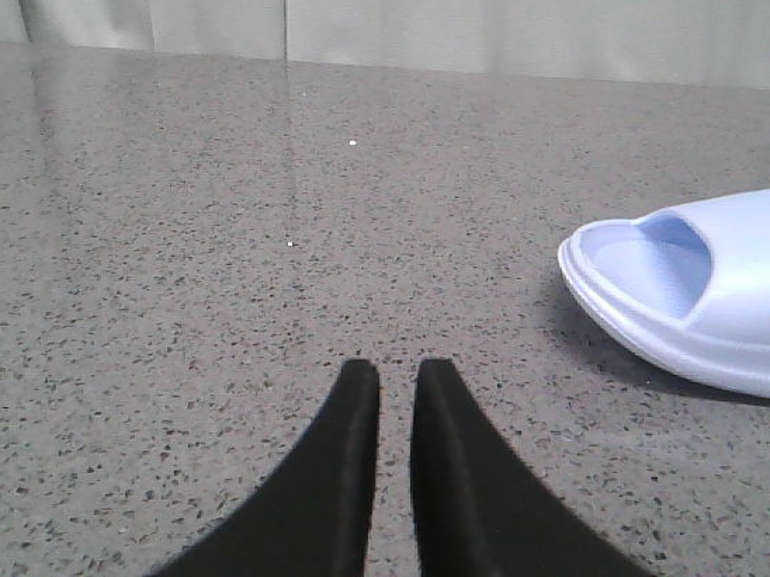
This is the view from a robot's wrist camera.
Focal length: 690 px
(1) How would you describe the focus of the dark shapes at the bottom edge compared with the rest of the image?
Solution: Dark shapes blurry, rest mostly sharp
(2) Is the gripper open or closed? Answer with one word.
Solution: Open
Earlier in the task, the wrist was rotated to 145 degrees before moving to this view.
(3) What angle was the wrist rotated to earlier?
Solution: The wrist was rotated to 145 degrees.
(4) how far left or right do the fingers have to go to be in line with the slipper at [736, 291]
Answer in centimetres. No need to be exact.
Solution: 11 right
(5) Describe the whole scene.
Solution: A speckled grey-brown surface fills most of the view, with a pale wall or panel along the top. A light blue and white slipper is partly visible at the right edge. Two dark, blurry gripper fingers reach in from the bottom.
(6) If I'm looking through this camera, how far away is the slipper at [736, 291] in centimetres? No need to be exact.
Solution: 23
